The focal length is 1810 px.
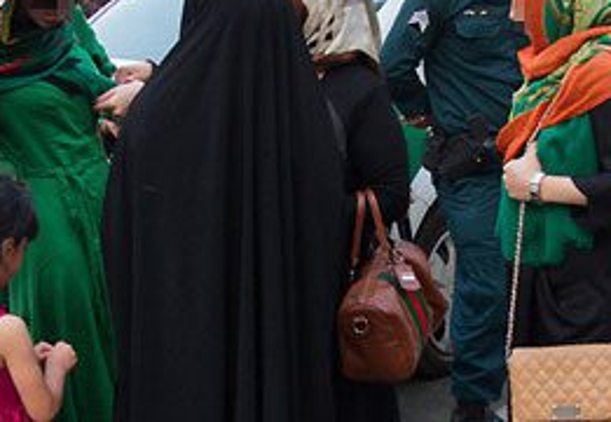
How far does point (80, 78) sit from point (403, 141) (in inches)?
38.5

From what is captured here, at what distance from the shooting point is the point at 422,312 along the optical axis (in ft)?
13.8

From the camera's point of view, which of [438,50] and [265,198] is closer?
[265,198]

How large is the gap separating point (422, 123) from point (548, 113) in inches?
94.2

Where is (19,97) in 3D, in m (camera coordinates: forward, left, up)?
(4.80, 0.75, 0.30)

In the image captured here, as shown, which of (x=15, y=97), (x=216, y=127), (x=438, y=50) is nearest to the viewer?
(x=216, y=127)

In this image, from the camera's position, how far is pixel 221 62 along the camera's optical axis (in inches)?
154

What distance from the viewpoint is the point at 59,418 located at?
4.79 metres

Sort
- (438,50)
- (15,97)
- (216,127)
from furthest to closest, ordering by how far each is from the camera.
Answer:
(438,50) → (15,97) → (216,127)

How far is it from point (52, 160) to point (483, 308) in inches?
71.2

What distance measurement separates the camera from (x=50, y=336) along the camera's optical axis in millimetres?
4812

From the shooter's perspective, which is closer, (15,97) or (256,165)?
(256,165)

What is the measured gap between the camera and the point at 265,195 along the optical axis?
396 cm

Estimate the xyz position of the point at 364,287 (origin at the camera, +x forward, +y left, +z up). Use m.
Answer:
(4.09, -0.13, -0.17)

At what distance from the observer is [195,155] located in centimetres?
395

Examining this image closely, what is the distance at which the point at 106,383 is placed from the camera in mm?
4857

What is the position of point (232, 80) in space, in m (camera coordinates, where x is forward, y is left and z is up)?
(3.91, 0.16, 0.28)

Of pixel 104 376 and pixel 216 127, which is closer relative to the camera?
pixel 216 127

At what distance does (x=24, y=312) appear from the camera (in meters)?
4.79

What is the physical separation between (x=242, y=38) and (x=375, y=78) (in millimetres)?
689

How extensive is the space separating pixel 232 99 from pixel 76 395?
1.23 metres

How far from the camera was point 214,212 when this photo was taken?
3936mm

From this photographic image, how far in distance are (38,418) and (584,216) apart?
129cm
